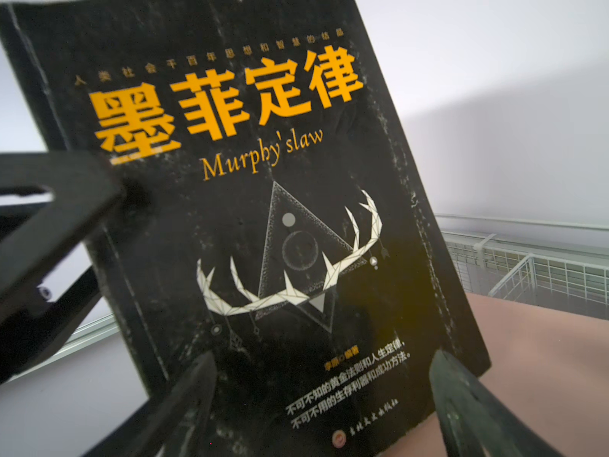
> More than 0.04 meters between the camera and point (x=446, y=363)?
Yes
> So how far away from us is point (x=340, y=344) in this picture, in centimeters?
About 12.6 centimeters
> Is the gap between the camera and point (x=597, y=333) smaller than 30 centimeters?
Yes
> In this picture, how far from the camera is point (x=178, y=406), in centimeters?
About 8.5 centimeters
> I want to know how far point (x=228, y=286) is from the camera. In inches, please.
About 4.5 inches
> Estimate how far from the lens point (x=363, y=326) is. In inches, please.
About 5.1 inches
